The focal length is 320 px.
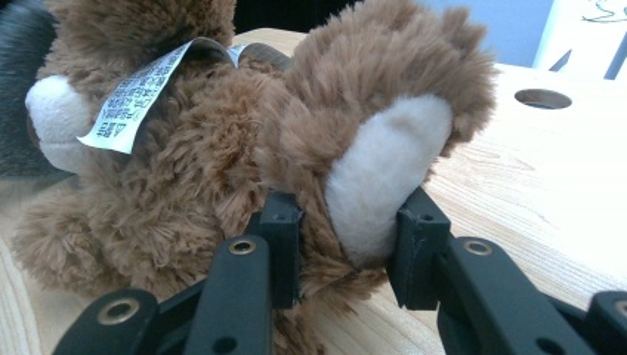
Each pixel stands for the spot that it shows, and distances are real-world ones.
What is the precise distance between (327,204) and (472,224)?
0.15 meters

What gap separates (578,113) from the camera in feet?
0.98

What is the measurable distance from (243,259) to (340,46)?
59 mm

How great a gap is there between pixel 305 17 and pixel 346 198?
5.247ft

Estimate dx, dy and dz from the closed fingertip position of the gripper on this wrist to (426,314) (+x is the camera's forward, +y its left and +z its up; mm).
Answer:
(47, -48, -62)

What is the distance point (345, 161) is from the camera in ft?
0.28

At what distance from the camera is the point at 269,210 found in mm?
82

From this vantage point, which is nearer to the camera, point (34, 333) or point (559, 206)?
point (34, 333)

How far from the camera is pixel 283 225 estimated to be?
0.08 m

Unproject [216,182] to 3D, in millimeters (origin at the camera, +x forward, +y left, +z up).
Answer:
(111, 33, -2)

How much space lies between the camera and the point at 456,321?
6.9 centimetres

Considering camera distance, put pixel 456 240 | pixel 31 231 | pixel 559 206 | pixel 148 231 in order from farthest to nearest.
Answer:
pixel 559 206 → pixel 31 231 → pixel 148 231 → pixel 456 240

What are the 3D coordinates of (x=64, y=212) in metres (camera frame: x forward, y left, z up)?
(0.159, 0.124, -0.018)

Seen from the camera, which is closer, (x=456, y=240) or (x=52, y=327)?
(x=456, y=240)

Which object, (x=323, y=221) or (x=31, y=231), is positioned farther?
(x=31, y=231)

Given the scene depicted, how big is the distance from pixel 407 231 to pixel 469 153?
213mm

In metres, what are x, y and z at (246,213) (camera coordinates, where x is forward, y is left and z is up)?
(0.105, 0.022, -0.012)

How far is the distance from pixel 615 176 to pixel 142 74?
30.4 cm

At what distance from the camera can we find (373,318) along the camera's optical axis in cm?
16.0

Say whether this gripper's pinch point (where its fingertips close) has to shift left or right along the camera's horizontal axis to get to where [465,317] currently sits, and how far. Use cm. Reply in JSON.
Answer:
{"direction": "right", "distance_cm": 2.2}

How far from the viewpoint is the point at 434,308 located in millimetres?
83

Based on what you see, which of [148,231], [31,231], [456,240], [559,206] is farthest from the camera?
[559,206]

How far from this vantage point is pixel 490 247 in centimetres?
7.2

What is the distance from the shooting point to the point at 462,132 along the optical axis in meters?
0.09

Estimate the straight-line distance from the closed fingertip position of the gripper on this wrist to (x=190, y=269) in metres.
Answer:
0.06

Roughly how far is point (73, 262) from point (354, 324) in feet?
0.46

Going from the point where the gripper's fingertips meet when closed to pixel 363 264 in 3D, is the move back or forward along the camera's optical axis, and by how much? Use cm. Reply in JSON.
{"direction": "back", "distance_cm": 2.1}
